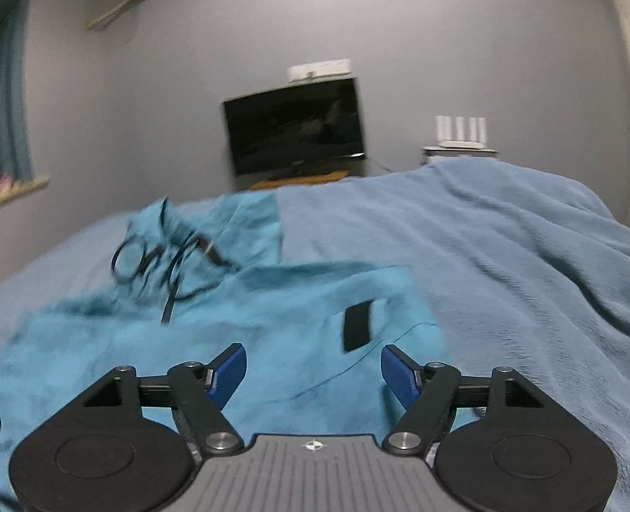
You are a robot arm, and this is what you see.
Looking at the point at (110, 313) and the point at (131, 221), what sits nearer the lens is the point at (110, 313).
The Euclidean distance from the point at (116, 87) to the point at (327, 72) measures 1.6 metres.
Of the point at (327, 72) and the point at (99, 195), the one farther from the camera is the point at (99, 195).
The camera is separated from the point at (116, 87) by 1.8 metres.
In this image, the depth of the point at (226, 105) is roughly 1.6 metres.
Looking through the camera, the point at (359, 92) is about 1.6 metres away.
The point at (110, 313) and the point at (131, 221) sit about 0.2 metres from each other.
